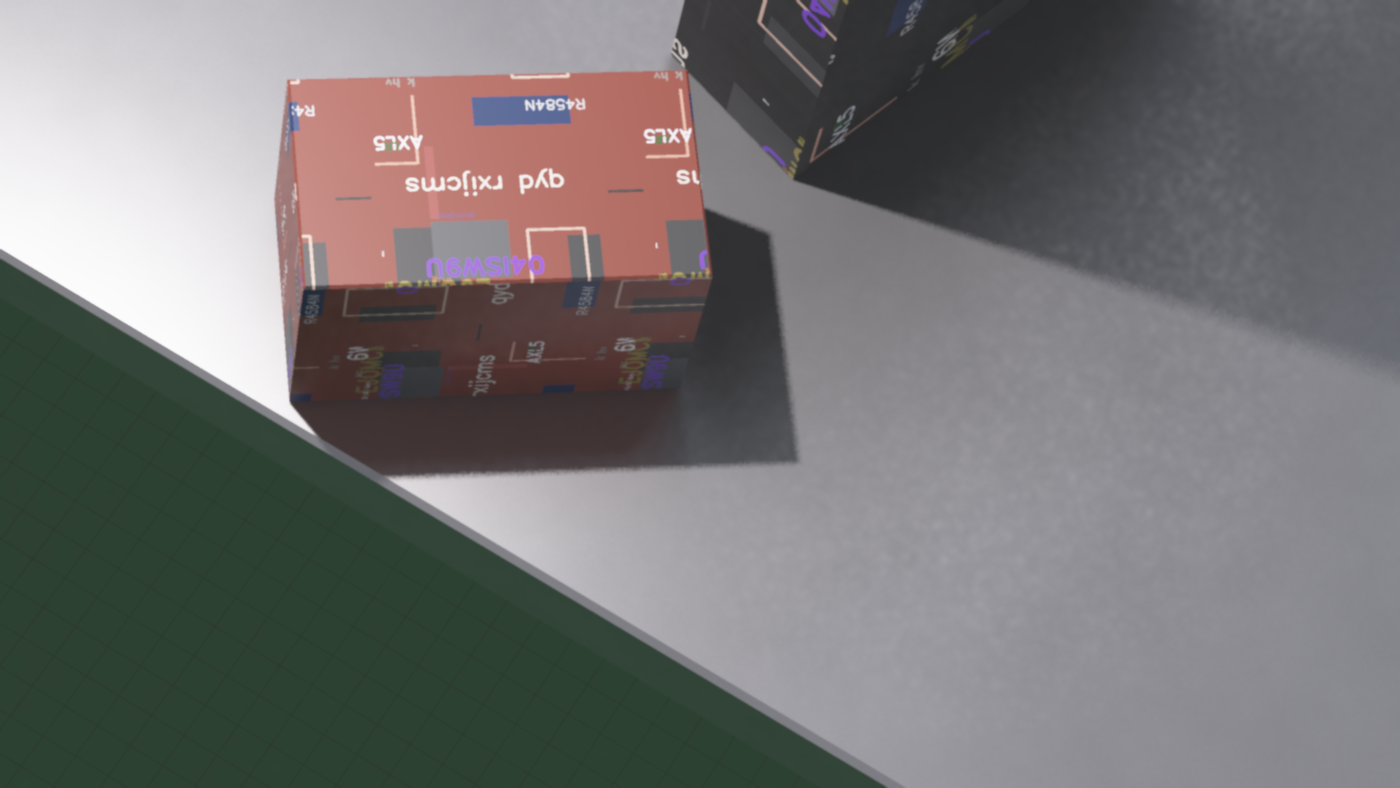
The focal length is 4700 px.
### How far off is the box near (489, 234) from whoever took this picture?
131 centimeters

### Along the viewing direction, how far away is the surface at (432, 237)?
131 centimeters

### Which has the larger distance to the camera, the surface at (763, 529) or the surface at (297, 485)?
The surface at (297, 485)

### depth of the surface at (190, 404)
138 centimeters

### Depth of the surface at (618, 164) from the viewer?
133 centimeters

### From the camera, how far is the surface at (547, 255)?
131 centimeters

### Give me the range from the camera to the surface at (313, 352).
133 centimeters

### What is the distance between the surface at (313, 352) and the surface at (432, 237), measured point to point?
5 centimeters

